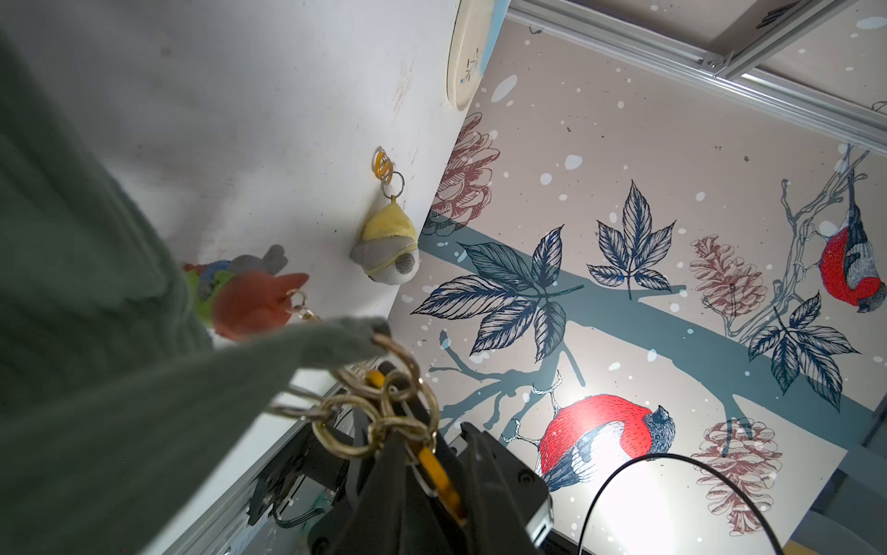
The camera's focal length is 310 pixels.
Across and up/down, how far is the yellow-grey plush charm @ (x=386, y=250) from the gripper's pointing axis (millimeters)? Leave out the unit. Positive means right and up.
[-52, -38]
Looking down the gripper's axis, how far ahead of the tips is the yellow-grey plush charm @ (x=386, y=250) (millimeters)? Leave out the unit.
230
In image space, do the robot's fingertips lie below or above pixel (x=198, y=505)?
above
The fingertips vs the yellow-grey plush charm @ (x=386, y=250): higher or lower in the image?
lower
